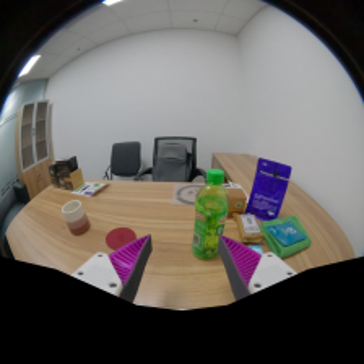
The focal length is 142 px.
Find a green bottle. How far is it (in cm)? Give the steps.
Location: (210, 217)
Endpoints: (196, 213), (227, 215)
Span in pixels = sqrt((227 - 196)**2 + (215 - 213)**2) = 31 px
Real span ~ 5.6 cm
Distance = focal length * real span / span in pixels = 142 * 5.6 / 31 = 25.7 cm
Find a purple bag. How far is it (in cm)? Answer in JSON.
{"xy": [269, 187], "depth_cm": 38.5}
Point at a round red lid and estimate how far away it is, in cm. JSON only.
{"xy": [124, 237], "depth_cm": 33.7}
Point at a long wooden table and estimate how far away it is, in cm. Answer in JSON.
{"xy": [163, 208], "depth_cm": 48.2}
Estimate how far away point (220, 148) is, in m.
1.652
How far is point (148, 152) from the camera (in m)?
1.656
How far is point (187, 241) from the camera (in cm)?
34.5
